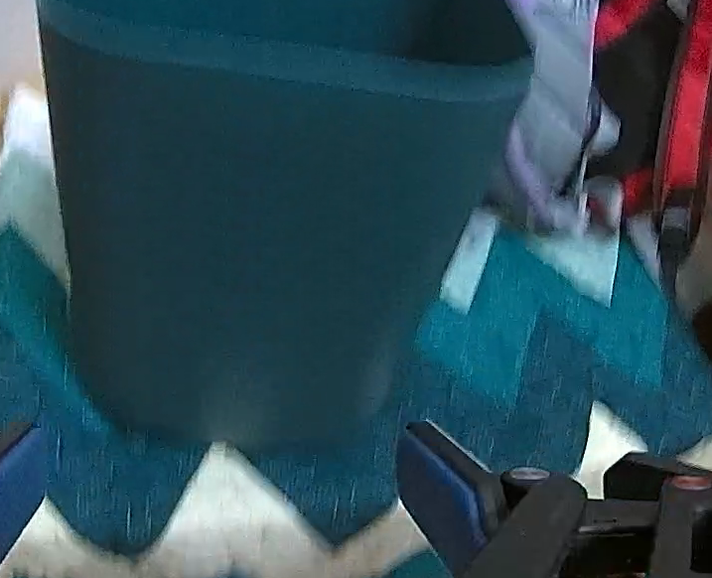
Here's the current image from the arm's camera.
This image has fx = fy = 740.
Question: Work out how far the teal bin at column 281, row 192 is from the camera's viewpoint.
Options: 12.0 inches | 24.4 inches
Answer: 12.0 inches

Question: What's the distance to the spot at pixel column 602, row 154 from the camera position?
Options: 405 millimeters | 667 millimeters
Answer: 667 millimeters

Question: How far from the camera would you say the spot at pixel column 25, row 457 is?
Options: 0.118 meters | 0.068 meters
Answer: 0.118 meters

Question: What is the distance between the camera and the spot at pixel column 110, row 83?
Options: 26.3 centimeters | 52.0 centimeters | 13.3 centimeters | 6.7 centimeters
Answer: 26.3 centimeters

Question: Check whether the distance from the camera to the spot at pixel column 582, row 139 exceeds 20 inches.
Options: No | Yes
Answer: Yes

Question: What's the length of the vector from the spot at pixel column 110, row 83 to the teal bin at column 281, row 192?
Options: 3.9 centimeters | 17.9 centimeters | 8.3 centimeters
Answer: 8.3 centimeters

